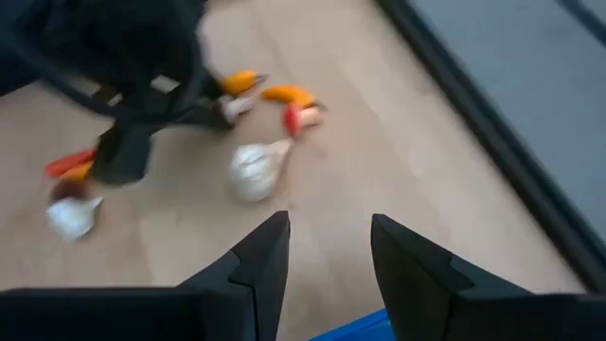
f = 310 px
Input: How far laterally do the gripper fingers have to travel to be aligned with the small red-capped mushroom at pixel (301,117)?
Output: Left by 0.6 inches
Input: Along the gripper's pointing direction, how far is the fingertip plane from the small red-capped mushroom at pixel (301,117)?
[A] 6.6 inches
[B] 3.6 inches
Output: A
